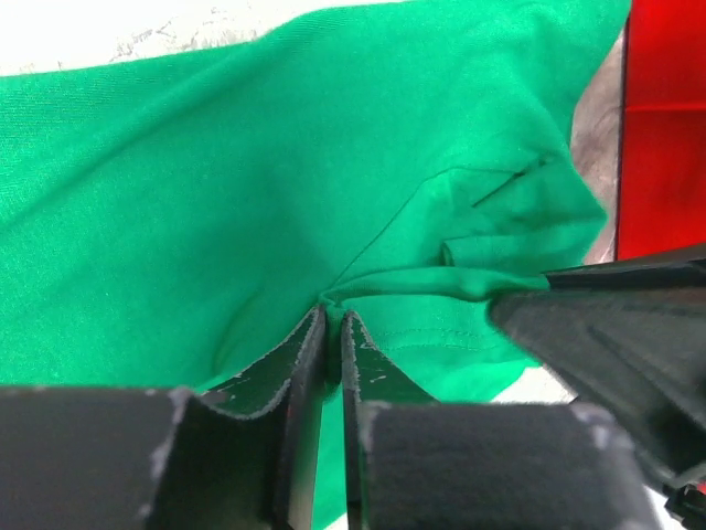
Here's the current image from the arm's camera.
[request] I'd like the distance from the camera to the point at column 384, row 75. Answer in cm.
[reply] The point at column 384, row 75 sits about 16.1 cm away.
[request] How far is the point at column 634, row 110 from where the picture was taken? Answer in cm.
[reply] Around 27.8 cm.
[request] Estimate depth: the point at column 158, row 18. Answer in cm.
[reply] Around 13.3 cm.
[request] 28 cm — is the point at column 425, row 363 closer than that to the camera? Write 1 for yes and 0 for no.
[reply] 1
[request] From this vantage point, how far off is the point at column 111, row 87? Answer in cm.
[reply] About 12.5 cm.
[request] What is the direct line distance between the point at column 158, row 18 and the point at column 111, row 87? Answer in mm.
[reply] About 28 mm, straight-line.
